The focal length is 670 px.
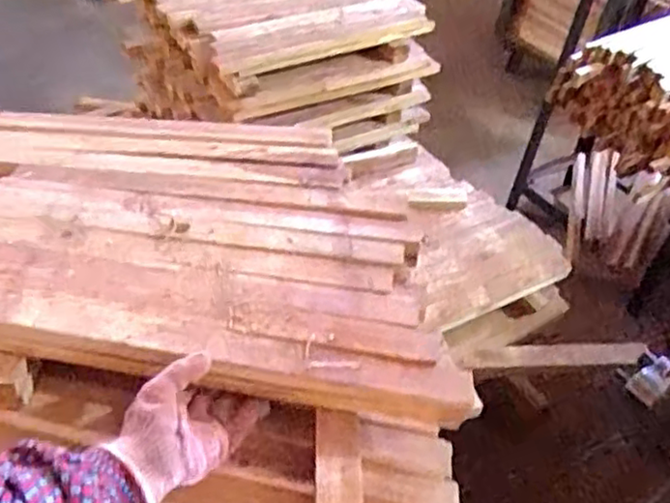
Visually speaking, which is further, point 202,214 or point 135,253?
point 202,214

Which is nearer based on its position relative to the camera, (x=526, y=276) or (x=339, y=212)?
(x=339, y=212)

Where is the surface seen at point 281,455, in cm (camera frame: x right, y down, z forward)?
(-5.1, 19.6, 64.2)

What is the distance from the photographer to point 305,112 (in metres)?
1.400

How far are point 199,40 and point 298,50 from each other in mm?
208

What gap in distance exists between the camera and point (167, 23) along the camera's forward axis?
141.9 cm

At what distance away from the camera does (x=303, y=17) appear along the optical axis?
4.407 feet

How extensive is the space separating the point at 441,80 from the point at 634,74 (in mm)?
1254

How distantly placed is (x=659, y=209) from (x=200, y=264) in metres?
1.522

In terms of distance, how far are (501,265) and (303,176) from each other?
66.8 centimetres

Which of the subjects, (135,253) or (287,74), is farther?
(287,74)

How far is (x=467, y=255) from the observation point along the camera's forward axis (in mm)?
1365

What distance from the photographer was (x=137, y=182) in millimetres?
813

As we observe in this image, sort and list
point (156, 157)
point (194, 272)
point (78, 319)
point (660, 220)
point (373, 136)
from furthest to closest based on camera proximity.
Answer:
point (660, 220) > point (373, 136) > point (156, 157) > point (194, 272) > point (78, 319)

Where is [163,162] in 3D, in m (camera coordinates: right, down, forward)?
(-0.222, -0.115, 0.854)

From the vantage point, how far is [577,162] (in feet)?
7.073

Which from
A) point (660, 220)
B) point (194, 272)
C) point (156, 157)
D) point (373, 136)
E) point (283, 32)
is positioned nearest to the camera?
point (194, 272)

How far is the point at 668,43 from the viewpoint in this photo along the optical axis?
1.701 meters

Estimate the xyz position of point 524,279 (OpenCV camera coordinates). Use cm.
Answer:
(38.5, 5.6, 137.8)

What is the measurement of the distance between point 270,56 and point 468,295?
0.597 meters

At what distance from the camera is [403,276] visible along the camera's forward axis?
29.36 inches

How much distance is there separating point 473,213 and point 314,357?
0.944m

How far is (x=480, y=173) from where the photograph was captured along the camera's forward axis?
2842 mm
